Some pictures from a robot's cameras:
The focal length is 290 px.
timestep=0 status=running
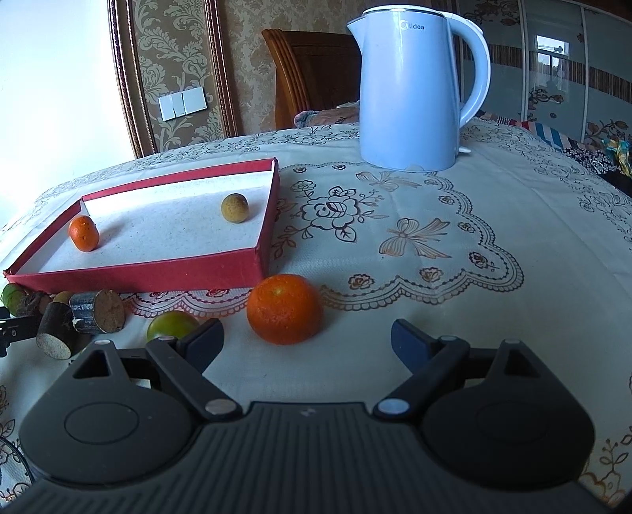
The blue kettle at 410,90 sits 320 mm from the camera.
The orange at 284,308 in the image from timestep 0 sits 154 mm from the camera.
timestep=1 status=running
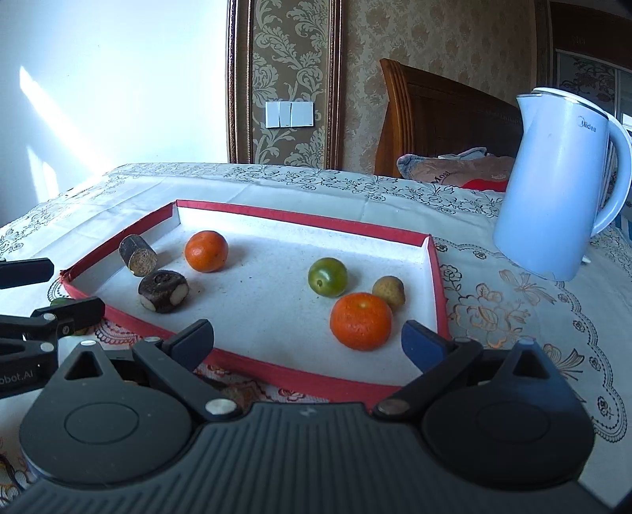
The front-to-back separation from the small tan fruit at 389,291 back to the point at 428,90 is 871 mm.
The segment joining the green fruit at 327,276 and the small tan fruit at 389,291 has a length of 51 mm.
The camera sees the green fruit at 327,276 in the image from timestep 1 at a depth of 236 mm.
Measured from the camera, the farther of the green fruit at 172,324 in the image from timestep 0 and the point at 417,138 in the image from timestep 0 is the point at 417,138 in the image from timestep 0.
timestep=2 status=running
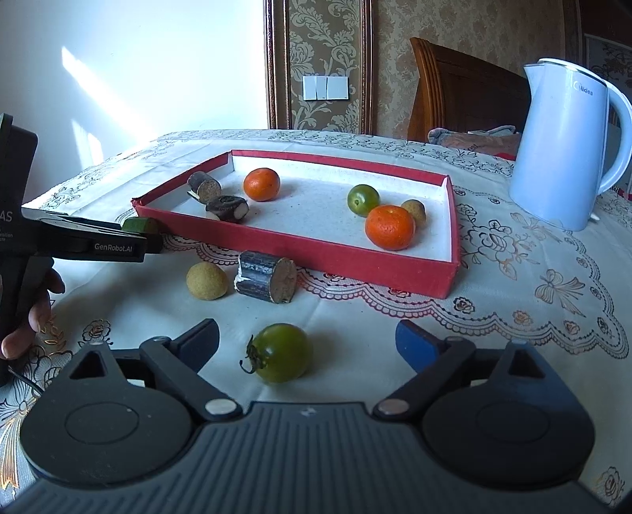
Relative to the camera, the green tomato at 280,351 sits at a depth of 143 mm.
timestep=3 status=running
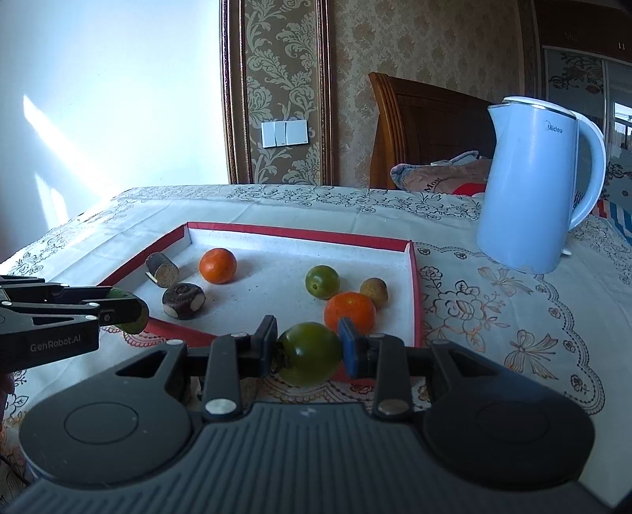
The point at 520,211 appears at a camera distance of 312 mm.
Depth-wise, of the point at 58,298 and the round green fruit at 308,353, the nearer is the round green fruit at 308,353.
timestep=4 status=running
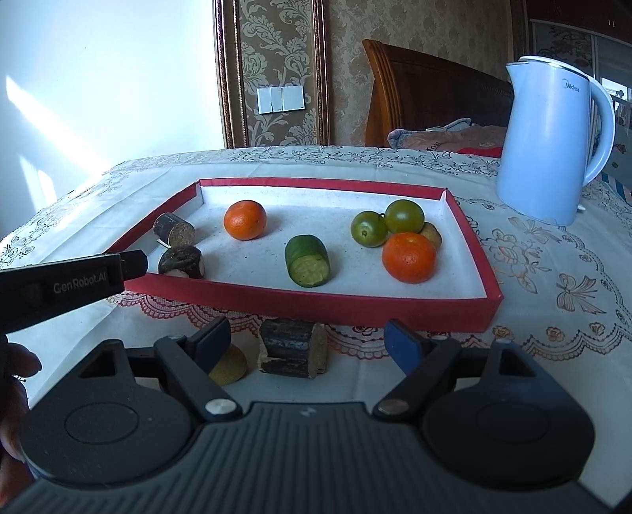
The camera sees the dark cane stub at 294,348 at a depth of 147 mm.
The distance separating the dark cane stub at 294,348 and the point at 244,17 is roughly 985 mm.
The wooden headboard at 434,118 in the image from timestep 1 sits 1140 mm from the camera.
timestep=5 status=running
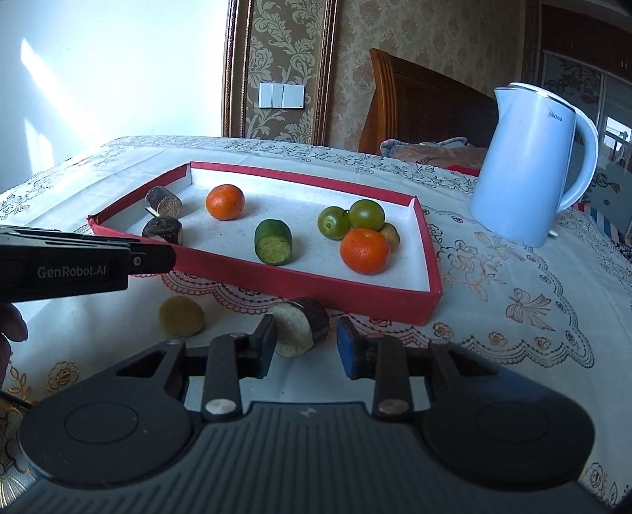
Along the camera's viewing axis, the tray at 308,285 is 207 mm out.
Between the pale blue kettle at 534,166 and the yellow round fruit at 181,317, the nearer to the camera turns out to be the yellow round fruit.
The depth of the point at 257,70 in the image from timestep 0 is 1078 mm.
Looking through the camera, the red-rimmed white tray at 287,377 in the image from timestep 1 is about 155 mm away.
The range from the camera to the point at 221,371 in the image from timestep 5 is 71 mm.
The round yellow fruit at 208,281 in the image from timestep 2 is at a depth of 201 mm.
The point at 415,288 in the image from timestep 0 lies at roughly 190 mm from the camera.
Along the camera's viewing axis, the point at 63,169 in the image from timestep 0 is 720 mm out.
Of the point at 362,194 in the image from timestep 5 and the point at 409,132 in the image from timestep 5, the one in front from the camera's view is the point at 362,194 in the image from timestep 5.
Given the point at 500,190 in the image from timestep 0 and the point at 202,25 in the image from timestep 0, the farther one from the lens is the point at 202,25 in the image from timestep 0.
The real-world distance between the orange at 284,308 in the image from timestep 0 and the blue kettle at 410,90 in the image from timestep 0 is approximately 321 mm.
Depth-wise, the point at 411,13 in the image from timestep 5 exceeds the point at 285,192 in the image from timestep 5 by 653 mm.
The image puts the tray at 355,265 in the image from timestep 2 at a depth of 213 mm.
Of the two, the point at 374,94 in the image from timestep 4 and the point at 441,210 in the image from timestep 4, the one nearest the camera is the point at 441,210 in the image from timestep 4.
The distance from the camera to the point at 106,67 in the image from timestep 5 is 631 mm.
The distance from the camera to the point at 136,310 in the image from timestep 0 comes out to 198 mm.
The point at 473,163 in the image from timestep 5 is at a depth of 1176 mm.
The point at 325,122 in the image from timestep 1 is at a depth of 993 mm.
